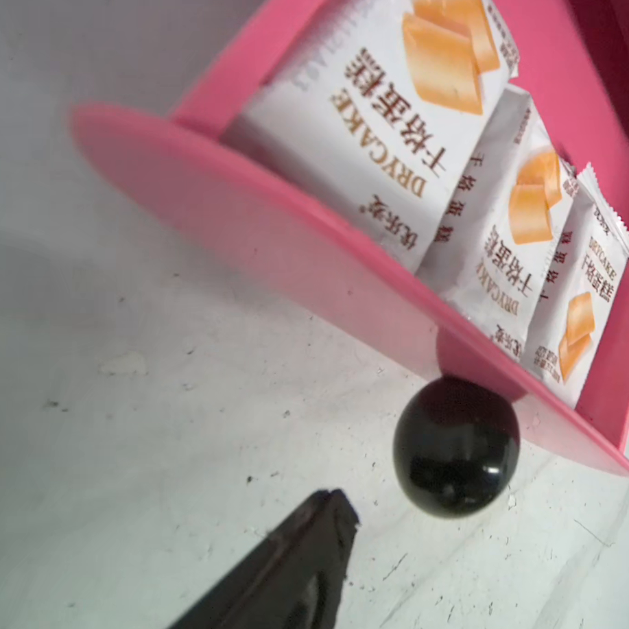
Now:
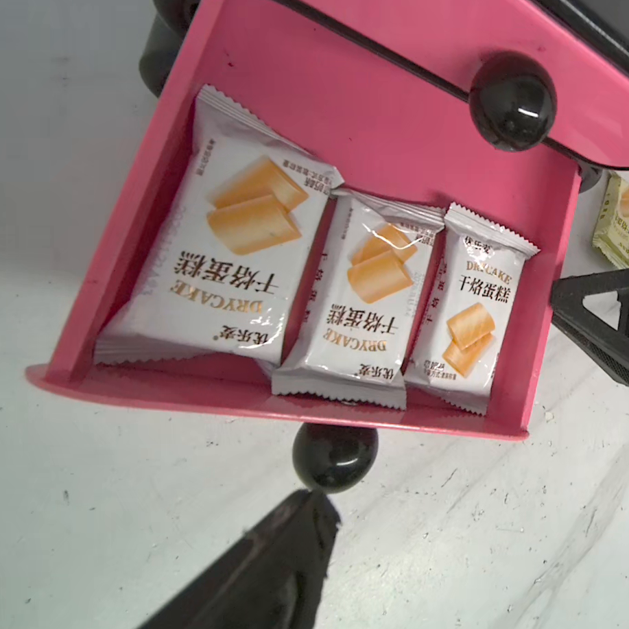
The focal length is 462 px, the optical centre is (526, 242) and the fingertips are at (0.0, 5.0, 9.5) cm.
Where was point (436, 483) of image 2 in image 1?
[378, 572]
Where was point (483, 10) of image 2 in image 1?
out of view
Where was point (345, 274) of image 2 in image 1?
[509, 192]
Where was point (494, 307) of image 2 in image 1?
[598, 304]
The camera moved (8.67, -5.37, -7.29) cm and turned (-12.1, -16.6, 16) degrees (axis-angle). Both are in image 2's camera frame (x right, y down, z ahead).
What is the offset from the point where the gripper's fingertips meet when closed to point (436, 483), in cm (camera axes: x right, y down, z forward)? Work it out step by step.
Same point in image 1: (378, 572)
Lens distortion: small
Without the rotation = (378, 572) rotated by (12.1, 16.6, -16) degrees = (594, 444)
Disparity in x = 594 − 436 = 158 px
Pixels from centre = 594 − 526 = 68 px
Depth = (focal length × move right − pixels from centre × move ahead) / disparity = (462 × 8.67 − 68 × (-7.29)) / 158 = (4005.54 − (-495.72)) / 158 = 4501.26 / 158 = 28.5 cm
Right of the camera ≈ -5.6 cm
Down from the camera ≈ 13.9 cm
From the fingertips = (right, down, depth) − fingertips = (-5.6, 13.9, 28.5) − (0.0, 5.0, 9.5) = (-5.6, 8.9, 19.0) cm
Between the fingers? no
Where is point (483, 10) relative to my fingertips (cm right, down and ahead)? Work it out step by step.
Same point in image 1: out of view, so can't triangulate
Depth by eye ≈ 14.1 cm
Right of the camera ≈ -1.3 cm
Down from the camera ≈ -6.7 cm
From the fingertips = (right, down, depth) − fingertips = (-1.3, -6.7, 14.1) − (0.0, 5.0, 9.5) = (-1.3, -11.7, 4.6) cm
Between the fingers? no
